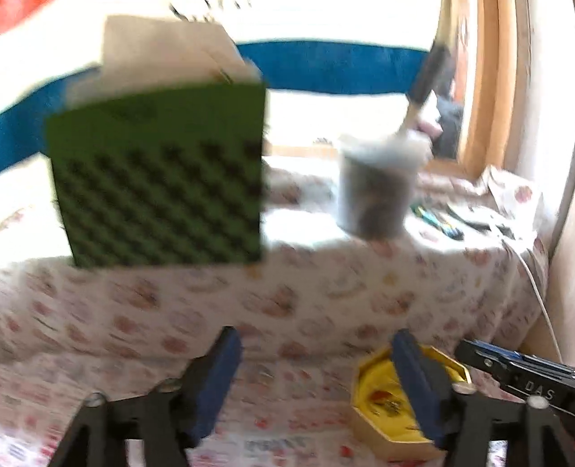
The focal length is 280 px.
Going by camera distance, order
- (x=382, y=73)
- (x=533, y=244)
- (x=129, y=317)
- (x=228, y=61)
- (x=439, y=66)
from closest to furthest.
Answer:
(x=228, y=61), (x=439, y=66), (x=382, y=73), (x=129, y=317), (x=533, y=244)

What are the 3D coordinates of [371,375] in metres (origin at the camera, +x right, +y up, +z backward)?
(0.082, -0.141, -0.238)

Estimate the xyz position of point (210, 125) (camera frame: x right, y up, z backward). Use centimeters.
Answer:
(-4.8, 6.6, -15.6)

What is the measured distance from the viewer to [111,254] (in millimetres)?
186

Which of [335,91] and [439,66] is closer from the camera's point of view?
[439,66]

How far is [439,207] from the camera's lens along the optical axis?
33.9cm

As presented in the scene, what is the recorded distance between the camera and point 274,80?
0.808 ft

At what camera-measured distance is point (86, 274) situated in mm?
213

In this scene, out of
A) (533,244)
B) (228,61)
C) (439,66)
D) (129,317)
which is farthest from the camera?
(533,244)

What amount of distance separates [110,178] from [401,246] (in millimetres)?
252

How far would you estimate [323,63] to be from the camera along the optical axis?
0.220 meters

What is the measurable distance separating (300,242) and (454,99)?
0.398 m

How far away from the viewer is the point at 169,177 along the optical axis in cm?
16.7

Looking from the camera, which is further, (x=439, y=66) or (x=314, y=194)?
(x=314, y=194)

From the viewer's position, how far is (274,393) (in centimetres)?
24.5

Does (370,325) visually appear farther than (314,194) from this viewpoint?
No

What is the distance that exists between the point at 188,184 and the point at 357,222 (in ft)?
0.515

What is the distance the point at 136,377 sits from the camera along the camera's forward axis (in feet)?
0.789

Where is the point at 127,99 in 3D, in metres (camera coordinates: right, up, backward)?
(-0.102, 0.086, -0.138)

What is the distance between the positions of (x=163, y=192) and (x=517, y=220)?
441 millimetres

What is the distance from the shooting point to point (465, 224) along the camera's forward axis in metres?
0.291

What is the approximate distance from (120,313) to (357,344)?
26.4cm

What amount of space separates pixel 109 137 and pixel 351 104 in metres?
0.214
